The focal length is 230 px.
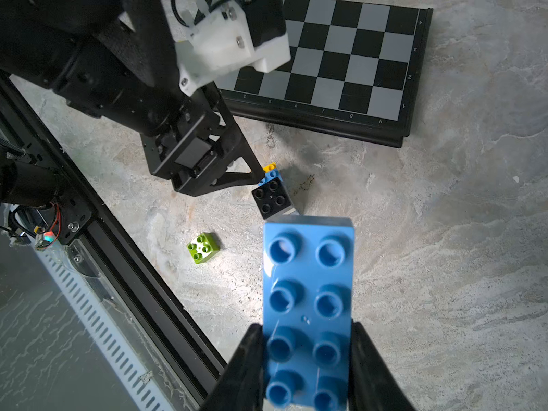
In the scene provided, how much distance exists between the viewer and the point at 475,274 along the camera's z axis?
279 mm

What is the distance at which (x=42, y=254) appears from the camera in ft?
1.447

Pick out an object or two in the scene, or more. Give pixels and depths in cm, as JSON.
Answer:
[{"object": "loose lime-green lego brick", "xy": [203, 247], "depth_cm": 35.5}, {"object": "black-and-grey chequered board", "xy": [351, 63], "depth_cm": 30.6}, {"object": "long blue brick", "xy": [308, 285], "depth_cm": 8.1}]

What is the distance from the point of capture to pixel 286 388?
0.082m

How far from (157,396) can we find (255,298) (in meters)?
0.197

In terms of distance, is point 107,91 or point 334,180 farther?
point 334,180

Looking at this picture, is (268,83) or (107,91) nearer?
(107,91)

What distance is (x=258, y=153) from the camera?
1.211ft

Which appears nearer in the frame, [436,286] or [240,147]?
[240,147]

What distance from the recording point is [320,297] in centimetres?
7.8

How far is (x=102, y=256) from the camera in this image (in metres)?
0.420

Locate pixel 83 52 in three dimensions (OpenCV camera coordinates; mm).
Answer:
(-112, -85, 152)

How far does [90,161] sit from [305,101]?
38.4cm

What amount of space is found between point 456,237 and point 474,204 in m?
0.050

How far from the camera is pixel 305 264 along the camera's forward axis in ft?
0.264

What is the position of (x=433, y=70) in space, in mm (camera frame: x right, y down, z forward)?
(238, -187, 314)

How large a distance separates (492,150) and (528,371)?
27.0 cm

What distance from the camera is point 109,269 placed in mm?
411
